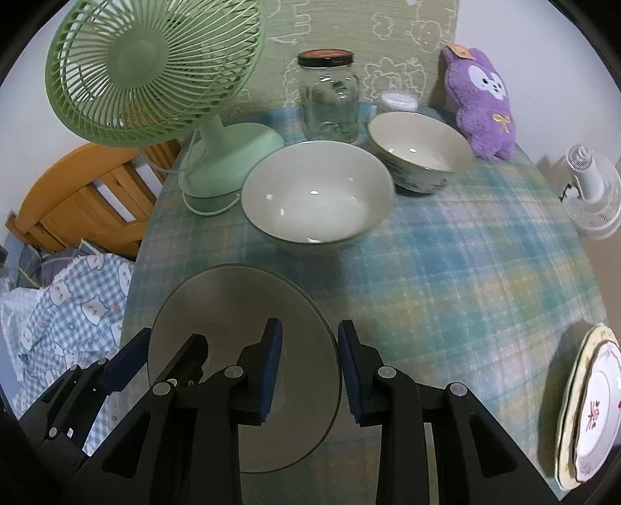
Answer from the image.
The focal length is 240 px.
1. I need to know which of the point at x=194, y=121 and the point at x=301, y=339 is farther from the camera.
the point at x=194, y=121
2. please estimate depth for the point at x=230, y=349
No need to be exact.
15cm
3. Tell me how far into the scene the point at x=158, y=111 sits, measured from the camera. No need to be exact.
14cm
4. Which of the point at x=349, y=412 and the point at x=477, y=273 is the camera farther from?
the point at x=477, y=273
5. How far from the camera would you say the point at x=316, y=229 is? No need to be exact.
23cm
